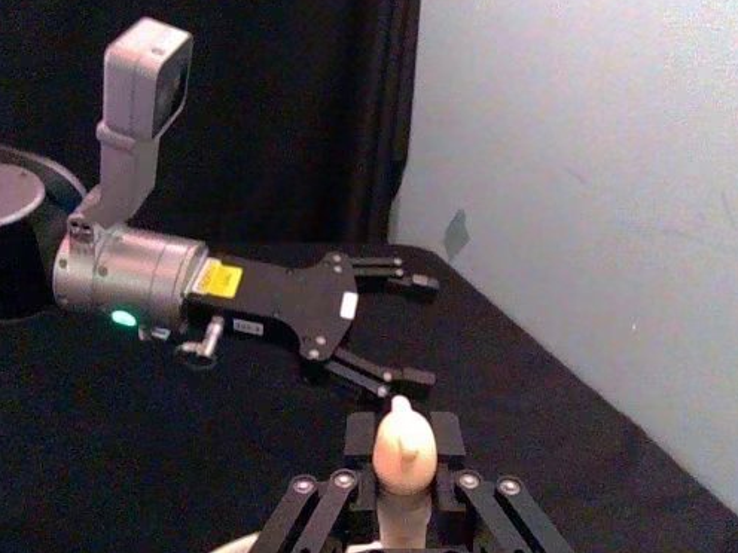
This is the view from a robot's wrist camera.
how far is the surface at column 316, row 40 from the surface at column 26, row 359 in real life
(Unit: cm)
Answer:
Close to 62.2 centimetres.
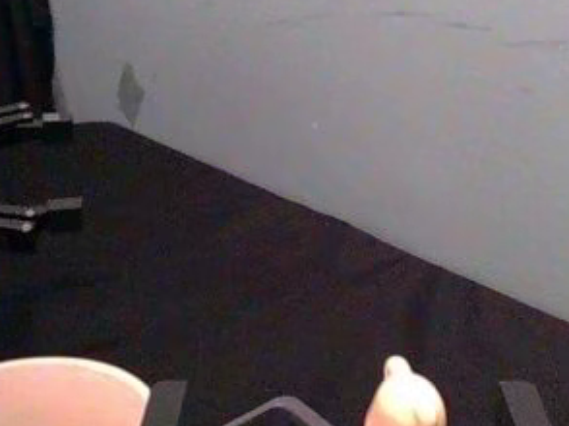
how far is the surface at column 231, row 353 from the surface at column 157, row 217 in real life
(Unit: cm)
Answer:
Close to 22.3 centimetres.
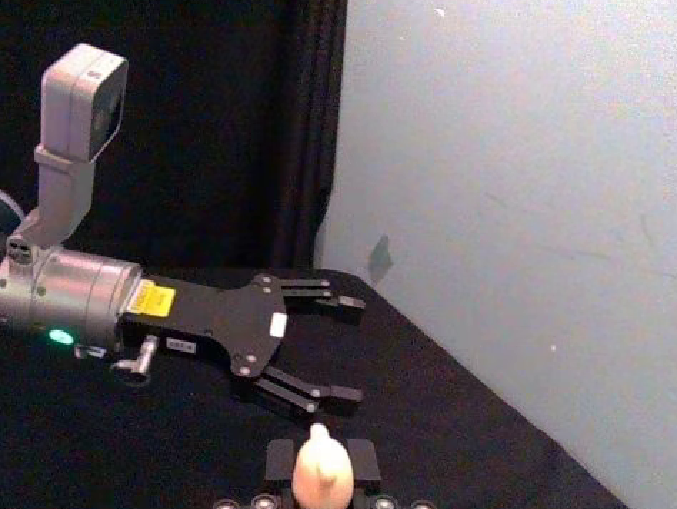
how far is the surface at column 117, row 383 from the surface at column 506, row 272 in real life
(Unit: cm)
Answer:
Close to 39.1 centimetres.
